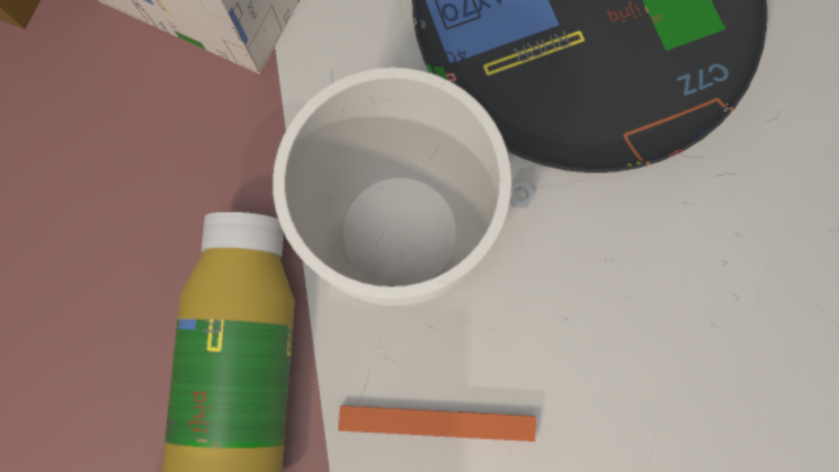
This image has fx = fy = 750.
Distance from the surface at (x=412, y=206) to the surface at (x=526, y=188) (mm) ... 48
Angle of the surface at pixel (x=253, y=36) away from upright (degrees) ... 0
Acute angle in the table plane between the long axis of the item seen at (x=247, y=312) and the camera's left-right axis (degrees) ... 88
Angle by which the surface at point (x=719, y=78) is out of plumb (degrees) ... 68
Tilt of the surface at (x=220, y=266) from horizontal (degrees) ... 25
